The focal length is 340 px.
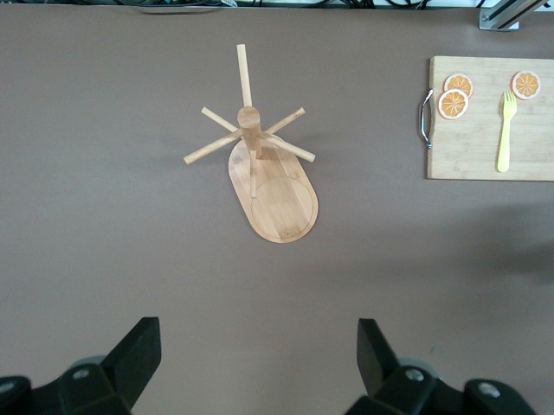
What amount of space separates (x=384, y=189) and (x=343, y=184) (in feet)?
0.277

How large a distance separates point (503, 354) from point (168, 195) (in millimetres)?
755

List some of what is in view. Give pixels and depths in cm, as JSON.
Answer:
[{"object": "rack", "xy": [277, 190], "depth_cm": 64.4}]

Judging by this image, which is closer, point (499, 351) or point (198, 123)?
point (198, 123)

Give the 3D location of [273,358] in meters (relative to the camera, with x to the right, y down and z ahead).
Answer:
(-0.013, 0.294, 0.668)

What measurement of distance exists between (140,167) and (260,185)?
23.2 centimetres

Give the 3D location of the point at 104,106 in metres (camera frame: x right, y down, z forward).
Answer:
(-0.332, -0.198, 0.631)

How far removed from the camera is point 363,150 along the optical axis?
661mm

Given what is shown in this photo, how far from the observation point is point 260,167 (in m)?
0.640

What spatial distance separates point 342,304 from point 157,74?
0.574m

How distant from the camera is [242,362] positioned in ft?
2.182

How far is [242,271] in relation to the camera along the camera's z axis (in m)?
0.657

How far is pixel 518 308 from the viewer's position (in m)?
0.690

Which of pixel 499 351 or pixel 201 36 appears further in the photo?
pixel 499 351

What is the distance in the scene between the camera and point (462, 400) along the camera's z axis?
9.9cm

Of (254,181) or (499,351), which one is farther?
(499,351)

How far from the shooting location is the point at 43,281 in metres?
0.636

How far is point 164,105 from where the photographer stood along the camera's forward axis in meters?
0.637
